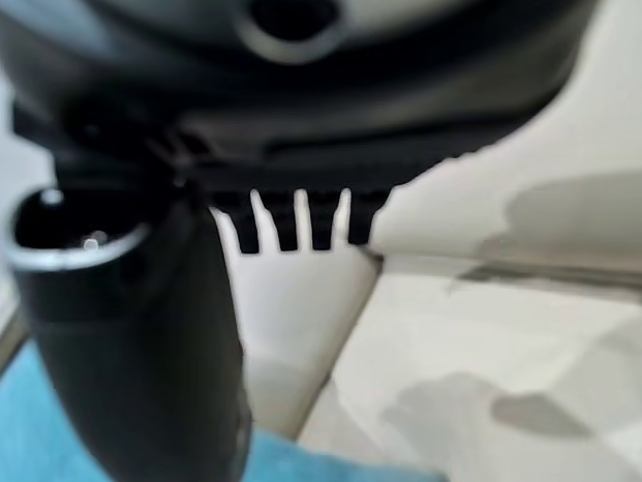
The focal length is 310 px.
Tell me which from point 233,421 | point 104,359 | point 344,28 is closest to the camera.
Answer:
point 344,28

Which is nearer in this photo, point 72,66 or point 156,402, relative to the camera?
point 72,66

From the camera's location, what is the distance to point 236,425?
101 mm

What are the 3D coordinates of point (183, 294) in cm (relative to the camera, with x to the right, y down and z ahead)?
(-3.2, 1.2, 7.2)

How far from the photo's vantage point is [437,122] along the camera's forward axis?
59 millimetres

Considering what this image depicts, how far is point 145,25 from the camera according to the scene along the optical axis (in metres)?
0.04

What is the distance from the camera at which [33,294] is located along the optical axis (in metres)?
0.06

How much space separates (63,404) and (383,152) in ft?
0.31

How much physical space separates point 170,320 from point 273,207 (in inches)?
2.31

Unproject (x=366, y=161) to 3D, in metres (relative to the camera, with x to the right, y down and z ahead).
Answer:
(0.010, -0.017, 0.069)

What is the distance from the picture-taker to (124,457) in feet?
0.26

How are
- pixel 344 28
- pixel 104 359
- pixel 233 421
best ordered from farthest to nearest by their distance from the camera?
pixel 233 421
pixel 104 359
pixel 344 28

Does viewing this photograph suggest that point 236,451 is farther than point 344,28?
Yes

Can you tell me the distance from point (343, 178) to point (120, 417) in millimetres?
78

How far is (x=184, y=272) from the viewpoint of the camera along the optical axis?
0.234ft

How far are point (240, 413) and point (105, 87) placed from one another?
98mm

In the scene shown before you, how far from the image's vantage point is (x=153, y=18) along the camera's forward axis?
0.04 m

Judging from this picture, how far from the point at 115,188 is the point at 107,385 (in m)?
0.04

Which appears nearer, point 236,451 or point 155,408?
point 155,408

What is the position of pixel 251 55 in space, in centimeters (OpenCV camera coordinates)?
(-1.0, -2.6, 4.5)

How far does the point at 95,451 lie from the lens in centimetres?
7.7

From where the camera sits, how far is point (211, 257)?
8.1cm
